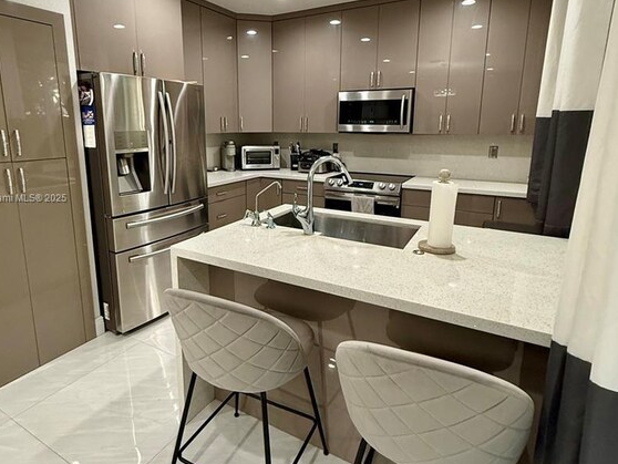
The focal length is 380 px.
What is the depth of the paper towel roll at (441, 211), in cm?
149.6
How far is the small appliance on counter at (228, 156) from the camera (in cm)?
428.5
